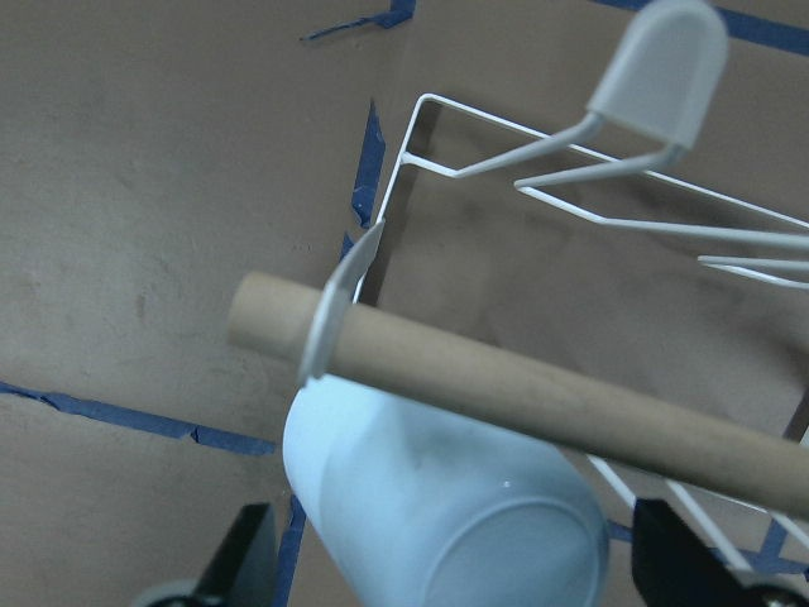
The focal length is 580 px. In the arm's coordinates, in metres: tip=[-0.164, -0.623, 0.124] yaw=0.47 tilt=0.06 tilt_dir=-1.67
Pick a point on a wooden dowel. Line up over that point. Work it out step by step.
Wooden dowel: at (397, 354)
Going straight down, the gripper lands at: (451, 519)
Error right in the picture ≈ -0.010 m
Error up in the picture ≈ 0.060 m
Picture right, in the arm's axes = (cos(yaw), sin(yaw)) = (cos(0.47), sin(0.47)) = (0.892, 0.453)
Picture up, in the arm's axes = (-sin(yaw), cos(yaw)) = (-0.453, 0.892)
Move = error right × picture right + error up × picture up = -0.010 × (0.892, 0.453) + 0.060 × (-0.453, 0.892) = (-0.036, 0.049) m
Goal = tip + move = (-0.164, -0.623) + (-0.036, 0.049) = (-0.200, -0.574) m
Distance to move = √((-0.036)² + 0.049²) = 0.061 m
Lined up to begin with (within 0.02 m)? 0.061 ≥ 0.02, so no
